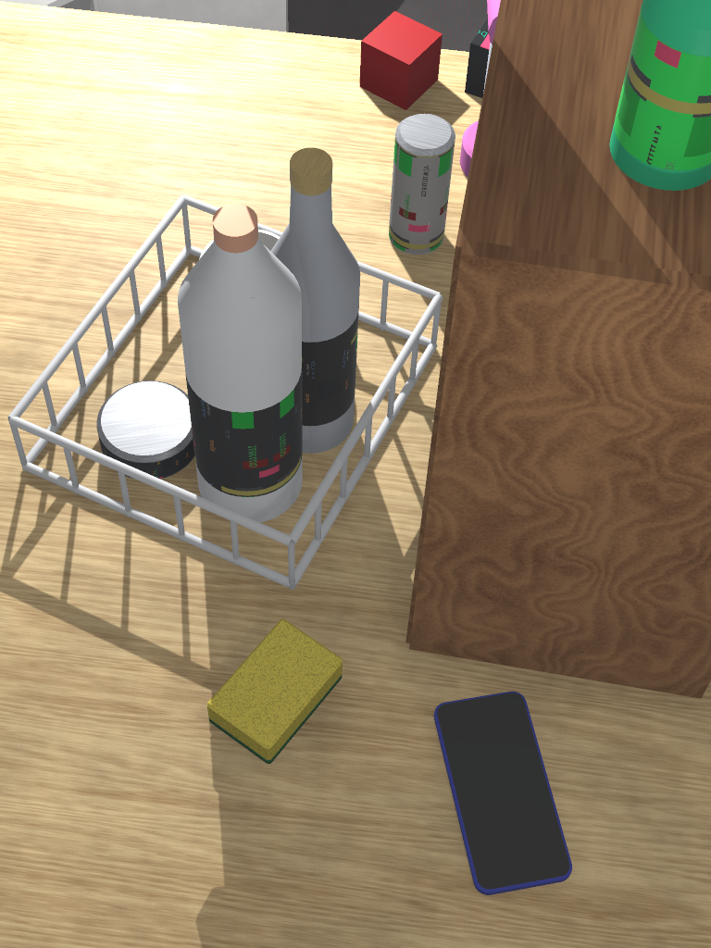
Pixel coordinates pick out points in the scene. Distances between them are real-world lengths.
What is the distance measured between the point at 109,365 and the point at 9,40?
0.457 metres

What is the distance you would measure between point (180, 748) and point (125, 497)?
213 millimetres

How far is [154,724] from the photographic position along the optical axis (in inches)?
42.69

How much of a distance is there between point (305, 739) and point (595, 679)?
0.231 meters

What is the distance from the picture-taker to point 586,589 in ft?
3.298

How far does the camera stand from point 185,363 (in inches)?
41.60

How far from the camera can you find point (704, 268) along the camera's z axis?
75.0 cm

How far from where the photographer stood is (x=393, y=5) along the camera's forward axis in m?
2.763

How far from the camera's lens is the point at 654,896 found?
3.352ft

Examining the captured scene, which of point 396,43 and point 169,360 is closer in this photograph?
point 169,360

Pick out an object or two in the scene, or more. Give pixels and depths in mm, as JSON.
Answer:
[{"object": "phone", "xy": [502, 793], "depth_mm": 1053}, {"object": "sponge", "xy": [275, 691], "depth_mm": 1069}]

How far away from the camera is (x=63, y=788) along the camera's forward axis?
1.054 m

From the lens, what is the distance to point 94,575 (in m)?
1.155

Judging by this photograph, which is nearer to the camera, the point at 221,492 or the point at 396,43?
the point at 221,492

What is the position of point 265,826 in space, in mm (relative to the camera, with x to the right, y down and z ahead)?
(-66, 256, 1042)

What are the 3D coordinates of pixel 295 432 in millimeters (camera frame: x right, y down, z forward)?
(-47, -32, 1122)

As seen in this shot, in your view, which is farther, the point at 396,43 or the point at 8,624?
the point at 396,43

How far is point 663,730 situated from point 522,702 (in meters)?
0.109
